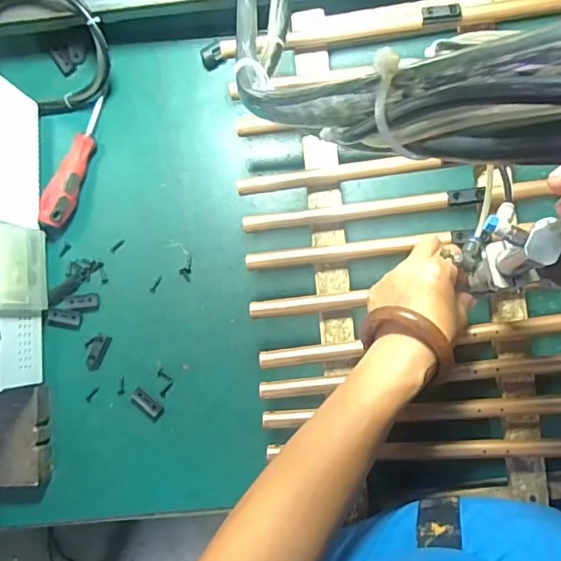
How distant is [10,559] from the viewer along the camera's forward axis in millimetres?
1452

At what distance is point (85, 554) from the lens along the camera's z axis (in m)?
1.39

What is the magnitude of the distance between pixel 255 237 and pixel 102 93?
0.23 m

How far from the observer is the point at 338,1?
0.54m

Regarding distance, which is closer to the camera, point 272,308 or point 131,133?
point 272,308

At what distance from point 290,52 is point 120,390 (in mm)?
392

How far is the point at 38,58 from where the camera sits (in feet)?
1.93

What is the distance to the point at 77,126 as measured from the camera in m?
0.62

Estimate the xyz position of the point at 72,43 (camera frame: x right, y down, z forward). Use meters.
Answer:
(-0.222, -0.253, 0.597)

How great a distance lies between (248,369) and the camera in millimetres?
564

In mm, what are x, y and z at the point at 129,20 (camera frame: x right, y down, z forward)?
(-153, -263, 565)

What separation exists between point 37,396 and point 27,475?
8.1 cm

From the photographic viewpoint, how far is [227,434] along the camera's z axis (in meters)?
0.56

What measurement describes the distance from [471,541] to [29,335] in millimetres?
452

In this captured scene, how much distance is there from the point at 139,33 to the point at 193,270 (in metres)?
0.26

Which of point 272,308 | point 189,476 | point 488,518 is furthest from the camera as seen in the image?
point 189,476

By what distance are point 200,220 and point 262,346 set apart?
0.15 metres

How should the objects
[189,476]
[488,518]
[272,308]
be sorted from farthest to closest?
1. [189,476]
2. [272,308]
3. [488,518]

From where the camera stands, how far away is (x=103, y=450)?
1.898 ft

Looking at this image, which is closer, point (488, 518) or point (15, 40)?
point (488, 518)

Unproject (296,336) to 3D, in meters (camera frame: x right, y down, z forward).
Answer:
(0.019, 0.062, 0.571)

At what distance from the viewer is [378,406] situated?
0.38m

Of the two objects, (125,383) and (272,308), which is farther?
(125,383)
